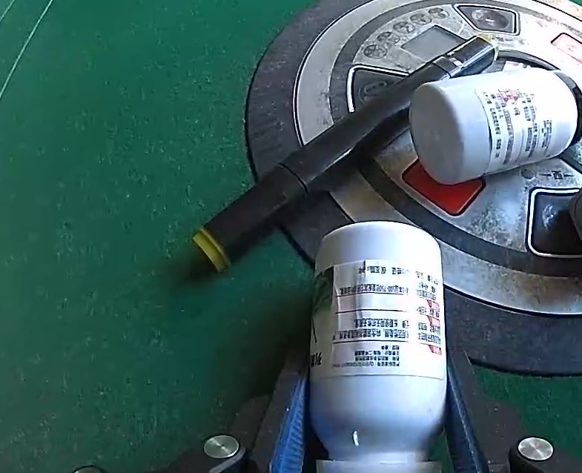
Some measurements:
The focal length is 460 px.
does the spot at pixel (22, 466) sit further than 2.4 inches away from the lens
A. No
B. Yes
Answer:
B
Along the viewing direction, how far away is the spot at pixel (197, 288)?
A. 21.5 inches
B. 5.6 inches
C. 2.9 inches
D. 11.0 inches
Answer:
B
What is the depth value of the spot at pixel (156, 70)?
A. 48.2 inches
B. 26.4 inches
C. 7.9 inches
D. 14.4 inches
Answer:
C
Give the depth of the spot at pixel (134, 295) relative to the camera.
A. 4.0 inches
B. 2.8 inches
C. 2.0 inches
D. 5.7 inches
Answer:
D
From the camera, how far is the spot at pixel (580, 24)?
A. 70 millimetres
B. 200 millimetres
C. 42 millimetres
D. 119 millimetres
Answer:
B
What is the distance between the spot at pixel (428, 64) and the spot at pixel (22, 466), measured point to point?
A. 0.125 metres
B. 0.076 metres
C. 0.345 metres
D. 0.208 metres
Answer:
D
